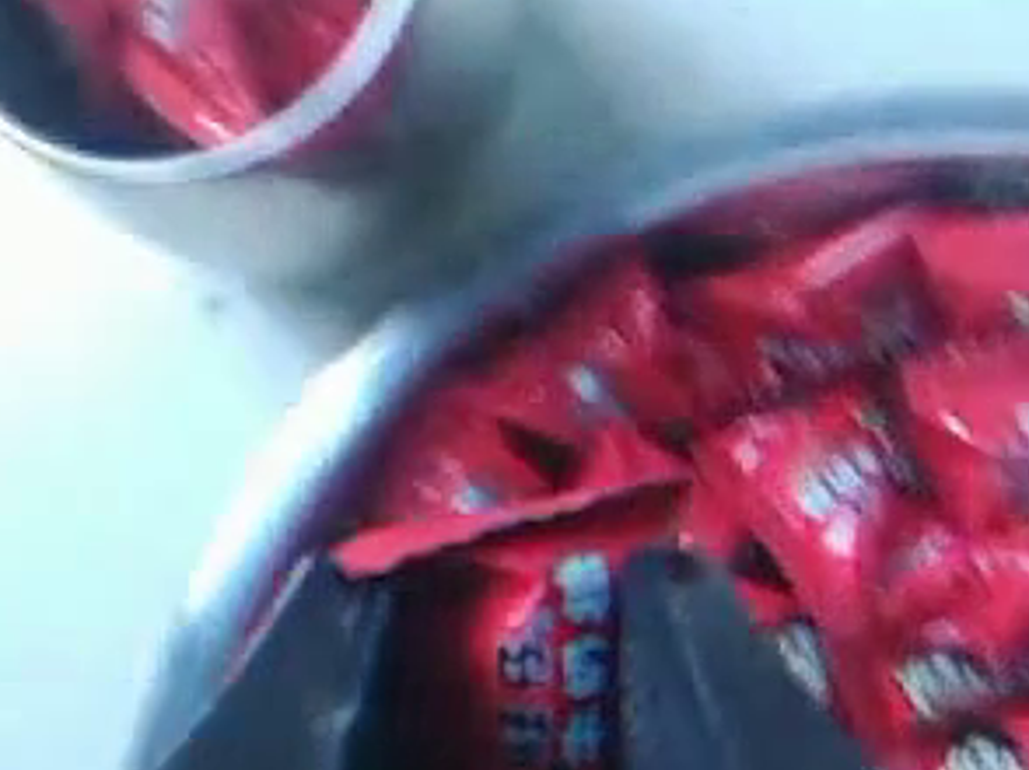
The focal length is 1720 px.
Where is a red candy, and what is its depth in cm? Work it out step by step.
Location: (1002, 414)
Endpoints: (1002, 345), (1024, 511)
Size in the image = sqrt((1024 - 1002)**2 + (511 - 345)**2) = 167 px
True size ~ 2.4 cm
Depth = focal length * true size / size in the image = 1720 * 2.4 / 167 = 24.7 cm
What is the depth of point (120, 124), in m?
0.221
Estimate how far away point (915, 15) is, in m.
0.270
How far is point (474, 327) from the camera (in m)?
0.235
